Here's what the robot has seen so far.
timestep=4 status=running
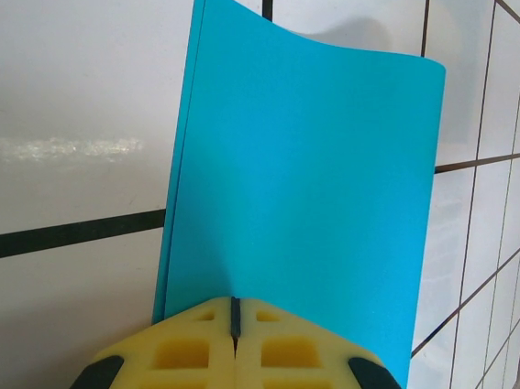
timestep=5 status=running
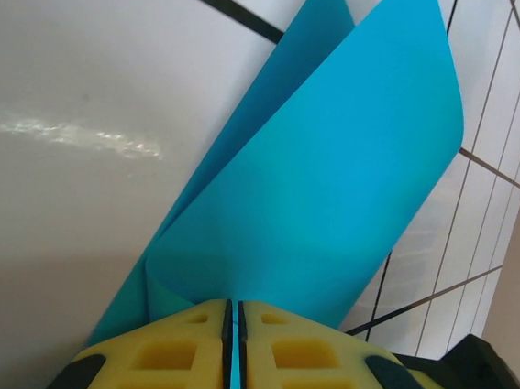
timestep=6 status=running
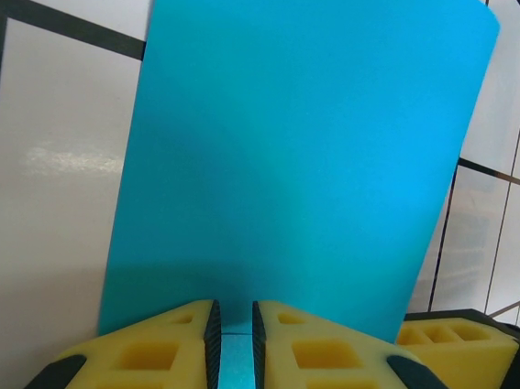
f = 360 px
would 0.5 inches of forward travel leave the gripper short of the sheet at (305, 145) Yes.
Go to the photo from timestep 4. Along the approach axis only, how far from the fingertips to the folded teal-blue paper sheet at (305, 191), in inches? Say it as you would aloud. One inch.
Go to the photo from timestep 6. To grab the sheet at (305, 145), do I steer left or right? Right.
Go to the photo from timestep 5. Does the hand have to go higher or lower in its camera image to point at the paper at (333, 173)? Up.
